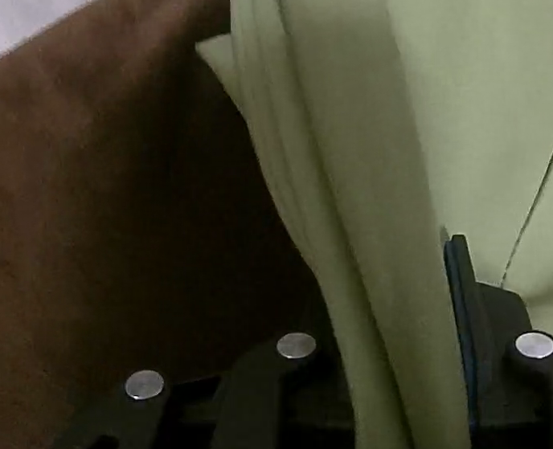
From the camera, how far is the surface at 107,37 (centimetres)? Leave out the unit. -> 14.8
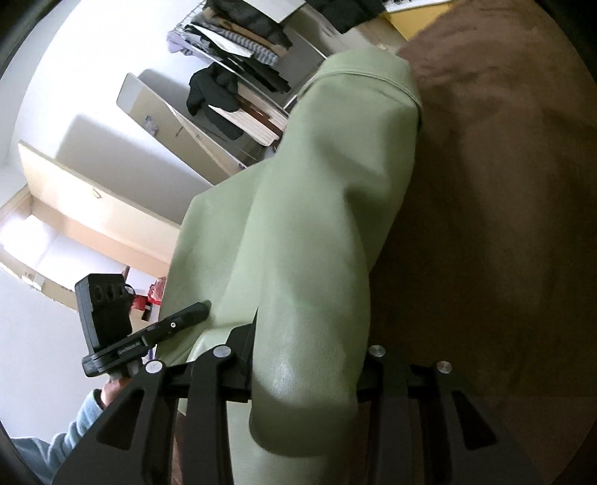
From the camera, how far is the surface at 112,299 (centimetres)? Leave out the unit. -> 18.2
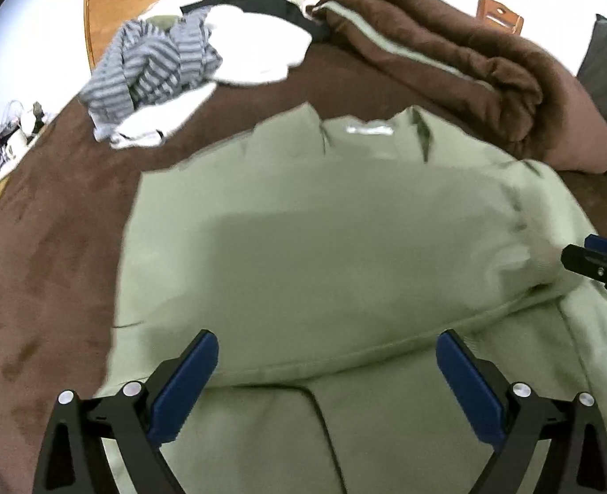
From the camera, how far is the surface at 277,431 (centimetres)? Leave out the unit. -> 13.4
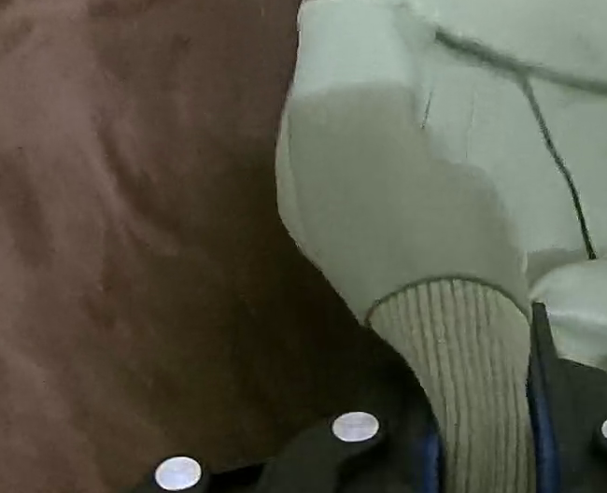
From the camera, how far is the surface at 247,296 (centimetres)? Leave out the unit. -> 29.5
